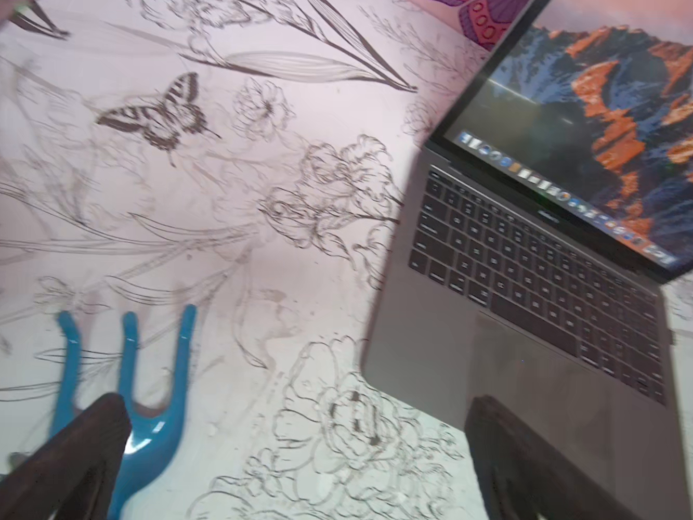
- Tell me the sideways distance I'd have to cover to line up with the trackpad near x=550, y=390.
- 20.9 cm right, approximately.
- Please say whether the laptop near x=619, y=150 lies to the right of the robot's hand. (Y/N)
- Y
- distance from camera to the laptop near x=619, y=150?
- I'd estimate 30.8 cm.
